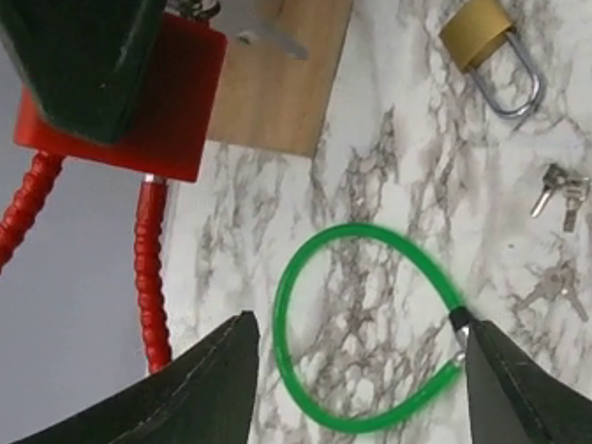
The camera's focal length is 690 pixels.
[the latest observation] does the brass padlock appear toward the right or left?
Right
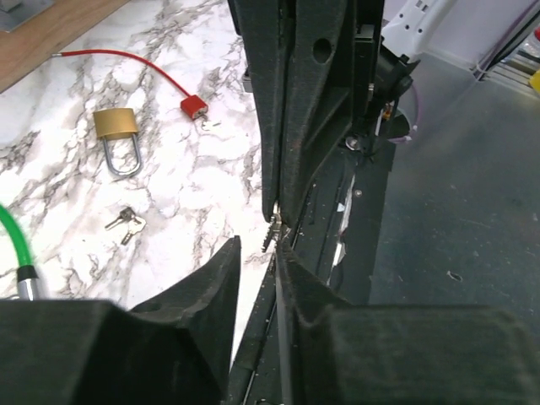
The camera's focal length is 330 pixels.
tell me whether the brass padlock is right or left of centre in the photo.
Left
